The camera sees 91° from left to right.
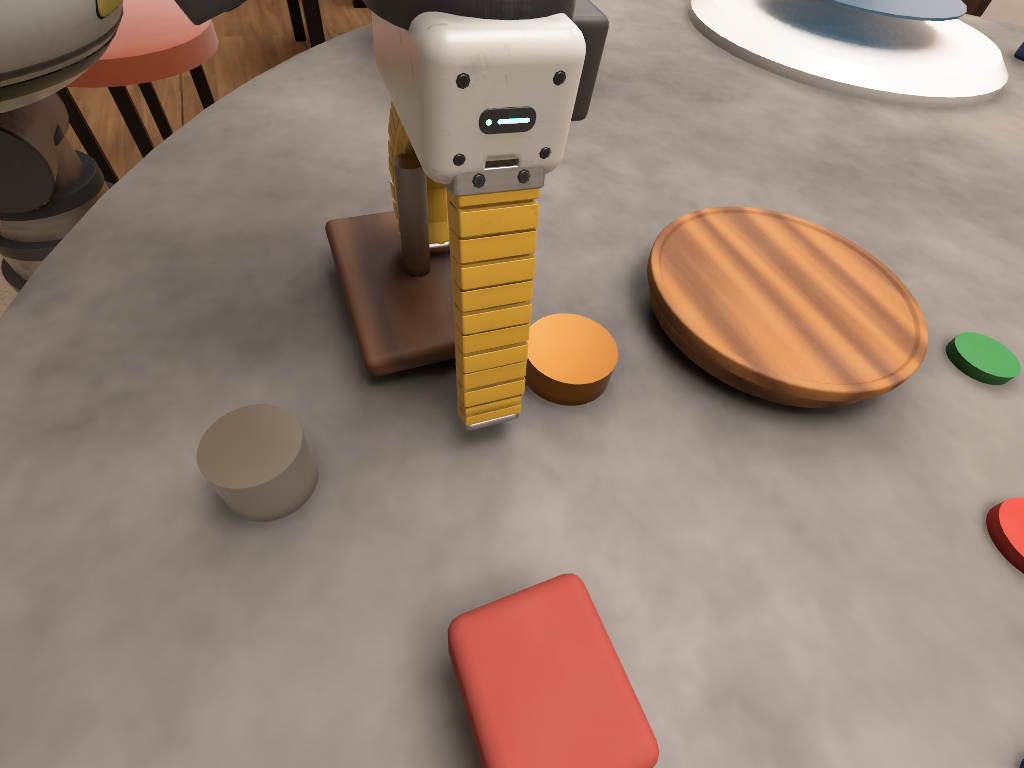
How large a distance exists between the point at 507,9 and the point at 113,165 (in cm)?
206.9

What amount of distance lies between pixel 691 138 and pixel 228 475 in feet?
1.66

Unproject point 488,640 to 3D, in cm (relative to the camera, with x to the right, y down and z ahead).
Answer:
(-0.7, 8.1, 15.9)

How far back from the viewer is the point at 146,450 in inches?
9.73

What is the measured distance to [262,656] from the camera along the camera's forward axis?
19.8 cm

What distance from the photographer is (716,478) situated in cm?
26.6

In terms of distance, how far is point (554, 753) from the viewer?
0.469 feet

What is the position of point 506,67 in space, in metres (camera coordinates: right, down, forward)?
(-0.002, -0.091, 0.146)

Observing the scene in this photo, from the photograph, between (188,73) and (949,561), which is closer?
(949,561)

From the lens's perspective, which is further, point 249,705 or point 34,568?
point 34,568

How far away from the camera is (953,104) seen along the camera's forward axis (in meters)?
0.62

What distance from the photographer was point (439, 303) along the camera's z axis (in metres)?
0.29

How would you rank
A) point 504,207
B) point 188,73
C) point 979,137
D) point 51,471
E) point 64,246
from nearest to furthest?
1. point 504,207
2. point 51,471
3. point 64,246
4. point 979,137
5. point 188,73

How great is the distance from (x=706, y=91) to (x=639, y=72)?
81 millimetres

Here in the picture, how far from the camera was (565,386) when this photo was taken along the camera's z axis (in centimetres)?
27.4

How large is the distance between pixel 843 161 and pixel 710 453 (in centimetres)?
41.1

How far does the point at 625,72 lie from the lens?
59.3 cm

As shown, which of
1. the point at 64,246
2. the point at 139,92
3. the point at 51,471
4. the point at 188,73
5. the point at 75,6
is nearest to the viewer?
the point at 51,471

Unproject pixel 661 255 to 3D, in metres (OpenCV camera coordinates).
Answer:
(0.099, -0.085, 0.335)

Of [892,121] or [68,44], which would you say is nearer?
[68,44]

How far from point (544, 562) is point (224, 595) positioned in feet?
0.45

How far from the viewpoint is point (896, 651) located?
221 millimetres

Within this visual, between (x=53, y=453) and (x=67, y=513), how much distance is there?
0.04m
